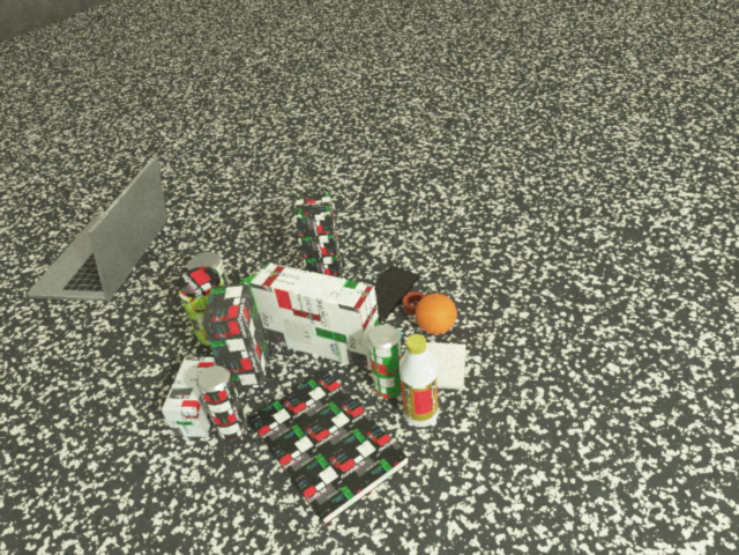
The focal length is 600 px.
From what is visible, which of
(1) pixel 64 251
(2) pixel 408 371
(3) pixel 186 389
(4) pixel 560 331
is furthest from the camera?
(1) pixel 64 251

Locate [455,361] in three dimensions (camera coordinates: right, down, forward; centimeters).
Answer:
(15.5, 15.0, 107.0)

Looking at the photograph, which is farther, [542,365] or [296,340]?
[296,340]

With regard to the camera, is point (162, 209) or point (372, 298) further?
point (162, 209)

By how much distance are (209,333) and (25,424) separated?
1.303 feet

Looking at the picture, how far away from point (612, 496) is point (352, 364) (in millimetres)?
475

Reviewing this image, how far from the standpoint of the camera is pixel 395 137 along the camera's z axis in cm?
175.7

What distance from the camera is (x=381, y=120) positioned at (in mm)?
1847

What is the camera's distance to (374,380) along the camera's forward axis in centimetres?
101.6

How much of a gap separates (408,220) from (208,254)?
0.49 m

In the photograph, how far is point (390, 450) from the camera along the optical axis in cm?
93.2

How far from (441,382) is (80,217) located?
1102 mm

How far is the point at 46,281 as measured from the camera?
1.36m

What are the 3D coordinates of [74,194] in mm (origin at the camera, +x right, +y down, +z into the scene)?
(-833, -233, 1682)

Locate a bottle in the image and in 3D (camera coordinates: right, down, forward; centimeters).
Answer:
(418, 383), at (7.5, 16.1, 90.9)

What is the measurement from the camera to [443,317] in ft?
3.58

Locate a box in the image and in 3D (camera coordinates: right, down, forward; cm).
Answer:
(188, 400), at (-29.7, 20.2, 97.7)

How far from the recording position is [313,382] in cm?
105.2

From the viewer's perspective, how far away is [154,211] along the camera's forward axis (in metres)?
1.44
